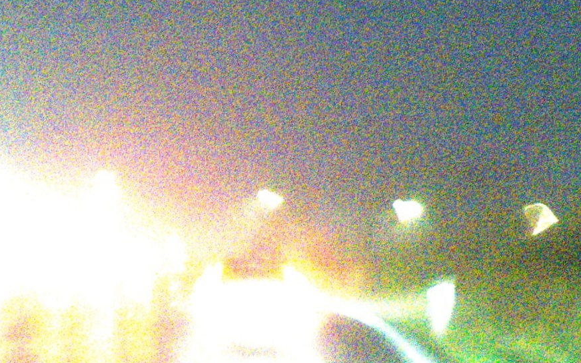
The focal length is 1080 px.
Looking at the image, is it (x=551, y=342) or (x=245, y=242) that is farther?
(x=551, y=342)

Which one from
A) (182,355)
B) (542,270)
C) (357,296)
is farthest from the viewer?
(357,296)

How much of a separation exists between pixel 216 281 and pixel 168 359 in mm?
1313

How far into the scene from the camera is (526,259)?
95.8ft

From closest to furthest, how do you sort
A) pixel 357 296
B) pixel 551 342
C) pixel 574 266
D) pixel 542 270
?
pixel 551 342, pixel 574 266, pixel 542 270, pixel 357 296

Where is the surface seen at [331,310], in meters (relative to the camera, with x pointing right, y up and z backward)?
(0.60, -1.80, -15.65)

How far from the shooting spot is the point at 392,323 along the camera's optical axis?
22670 millimetres

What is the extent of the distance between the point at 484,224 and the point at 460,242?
1.66 m

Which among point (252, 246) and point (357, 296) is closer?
point (252, 246)

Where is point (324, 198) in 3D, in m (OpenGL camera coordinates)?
(1.90, -0.89, -60.27)

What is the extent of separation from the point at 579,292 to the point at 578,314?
0.59 metres

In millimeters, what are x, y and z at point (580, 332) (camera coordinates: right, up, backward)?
(5805, -2885, -21289)

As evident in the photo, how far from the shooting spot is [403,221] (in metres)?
42.9

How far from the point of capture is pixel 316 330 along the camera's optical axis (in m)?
15.6

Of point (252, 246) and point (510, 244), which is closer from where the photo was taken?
point (252, 246)

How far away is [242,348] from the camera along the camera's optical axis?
15.5m

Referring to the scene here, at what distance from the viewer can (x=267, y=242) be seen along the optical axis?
618 inches

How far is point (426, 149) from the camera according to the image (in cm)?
4312

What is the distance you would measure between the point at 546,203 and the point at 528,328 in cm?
793

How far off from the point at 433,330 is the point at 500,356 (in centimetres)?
563

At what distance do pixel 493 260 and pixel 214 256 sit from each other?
61.8 ft

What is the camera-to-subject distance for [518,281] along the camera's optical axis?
29.1 metres

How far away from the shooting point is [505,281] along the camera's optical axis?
29.6m
